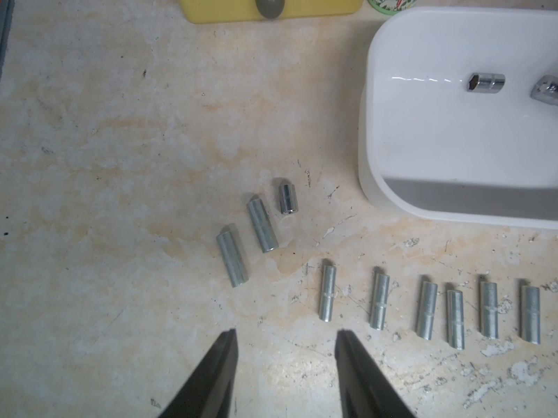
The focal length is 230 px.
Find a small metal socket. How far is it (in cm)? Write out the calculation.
Position in the image: (483, 82)
Opposite edges: (468, 82), (504, 84)
Apparent span = √((504 − 468)² + (84 − 82)²) = 36 px
True span ≈ 3.7 cm
Depth = focal length × true span / apparent span = 230 × 3.7 / 36 = 23.6 cm
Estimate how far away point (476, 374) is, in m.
0.213
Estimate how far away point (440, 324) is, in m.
0.219
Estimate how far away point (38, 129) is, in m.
0.253
